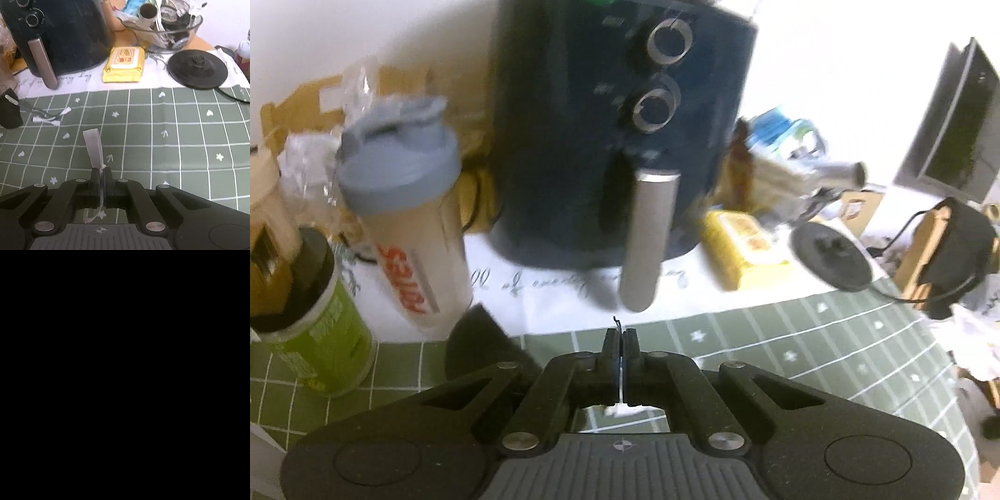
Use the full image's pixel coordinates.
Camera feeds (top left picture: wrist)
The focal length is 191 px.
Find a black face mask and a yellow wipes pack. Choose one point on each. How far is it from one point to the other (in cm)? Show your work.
Black face mask: at (7, 113), depth ≈ 41.3 cm
Yellow wipes pack: at (125, 65), depth ≈ 41.4 cm
Offset across the image ≈ 29.6 cm
Depth offset = 41.4 - 41.3 = 0.1 cm
Total distance = sqrt(offset across the image^2 + depth offset^2) = sqrt(29.6^2 + 0.1^2) = 29.6 cm
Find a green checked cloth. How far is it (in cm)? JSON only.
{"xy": [154, 133], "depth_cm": 33.5}
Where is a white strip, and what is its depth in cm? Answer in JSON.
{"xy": [94, 151], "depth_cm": 13.2}
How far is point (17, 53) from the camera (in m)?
0.670
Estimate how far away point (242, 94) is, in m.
0.326
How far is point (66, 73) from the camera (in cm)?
50.7
